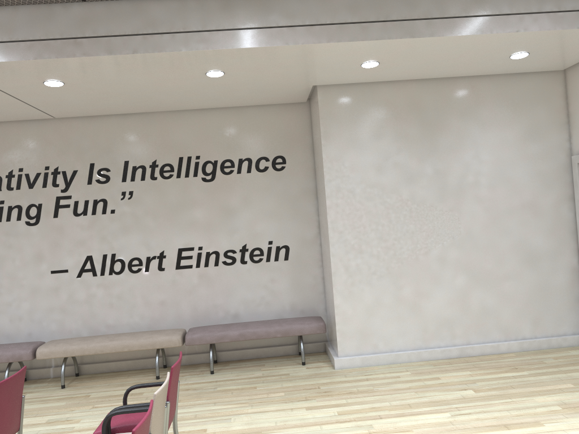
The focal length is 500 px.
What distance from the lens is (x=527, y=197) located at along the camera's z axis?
6374mm

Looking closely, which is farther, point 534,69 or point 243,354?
point 243,354

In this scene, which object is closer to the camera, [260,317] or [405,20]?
[405,20]

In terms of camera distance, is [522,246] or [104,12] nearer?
[104,12]

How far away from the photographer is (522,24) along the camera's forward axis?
4798mm

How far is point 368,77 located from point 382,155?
971mm

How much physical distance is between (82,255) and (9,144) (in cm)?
180

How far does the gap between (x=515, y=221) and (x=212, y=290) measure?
13.4 feet

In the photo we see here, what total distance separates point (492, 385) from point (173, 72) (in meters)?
4.64

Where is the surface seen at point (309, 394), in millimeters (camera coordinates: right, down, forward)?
(215, 1895, 5359)

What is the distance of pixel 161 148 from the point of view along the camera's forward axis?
6.94 m

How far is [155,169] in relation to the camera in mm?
6930

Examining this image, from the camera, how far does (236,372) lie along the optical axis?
638 cm

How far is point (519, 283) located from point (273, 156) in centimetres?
363

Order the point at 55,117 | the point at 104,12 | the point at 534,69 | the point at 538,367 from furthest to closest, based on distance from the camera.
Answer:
the point at 55,117 → the point at 534,69 → the point at 538,367 → the point at 104,12

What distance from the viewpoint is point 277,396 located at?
5.38m

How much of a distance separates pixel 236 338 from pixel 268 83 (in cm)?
320

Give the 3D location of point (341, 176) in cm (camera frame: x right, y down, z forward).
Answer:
(64, -51, 623)

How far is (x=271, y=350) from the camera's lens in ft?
22.8

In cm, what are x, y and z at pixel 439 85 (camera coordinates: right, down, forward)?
(188, -166, 631)

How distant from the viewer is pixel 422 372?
5787mm

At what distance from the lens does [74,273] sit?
686 cm

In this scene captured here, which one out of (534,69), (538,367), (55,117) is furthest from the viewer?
(55,117)
